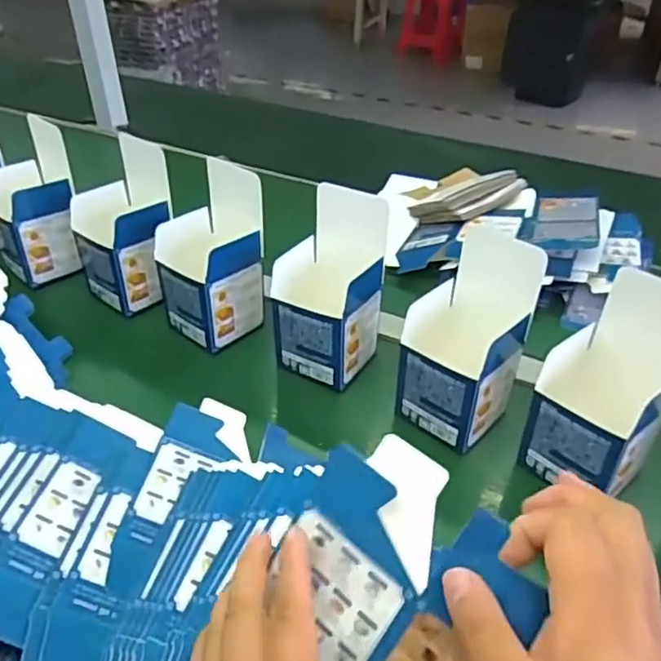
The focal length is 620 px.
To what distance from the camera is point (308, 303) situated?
23.80 inches

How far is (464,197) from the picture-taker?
847mm

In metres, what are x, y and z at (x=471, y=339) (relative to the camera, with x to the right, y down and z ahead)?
(0.137, 0.009, 0.602)

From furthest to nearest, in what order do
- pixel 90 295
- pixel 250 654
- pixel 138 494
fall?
1. pixel 90 295
2. pixel 138 494
3. pixel 250 654

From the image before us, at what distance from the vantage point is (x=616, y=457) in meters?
0.483

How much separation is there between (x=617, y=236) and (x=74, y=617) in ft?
2.481

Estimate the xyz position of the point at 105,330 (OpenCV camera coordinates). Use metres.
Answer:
(-0.267, 0.000, 0.733)

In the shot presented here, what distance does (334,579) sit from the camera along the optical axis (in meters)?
0.332

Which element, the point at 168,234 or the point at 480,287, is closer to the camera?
the point at 480,287

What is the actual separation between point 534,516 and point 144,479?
29.4 cm

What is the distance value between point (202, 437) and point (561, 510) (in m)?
0.308

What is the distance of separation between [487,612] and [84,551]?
27.4 cm

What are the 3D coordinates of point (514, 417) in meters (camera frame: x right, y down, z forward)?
(0.182, 0.086, 0.612)

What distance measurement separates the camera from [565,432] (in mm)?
512

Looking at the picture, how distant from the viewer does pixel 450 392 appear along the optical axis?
548 millimetres

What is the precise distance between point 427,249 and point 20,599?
583mm

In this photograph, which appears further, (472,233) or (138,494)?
(472,233)

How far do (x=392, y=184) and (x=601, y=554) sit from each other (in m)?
0.785

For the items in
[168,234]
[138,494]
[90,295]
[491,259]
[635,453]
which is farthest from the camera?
[90,295]

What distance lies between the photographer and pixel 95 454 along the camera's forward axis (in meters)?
0.472

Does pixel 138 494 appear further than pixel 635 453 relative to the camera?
No

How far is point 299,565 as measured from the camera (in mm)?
312

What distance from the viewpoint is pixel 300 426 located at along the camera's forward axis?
2.292ft
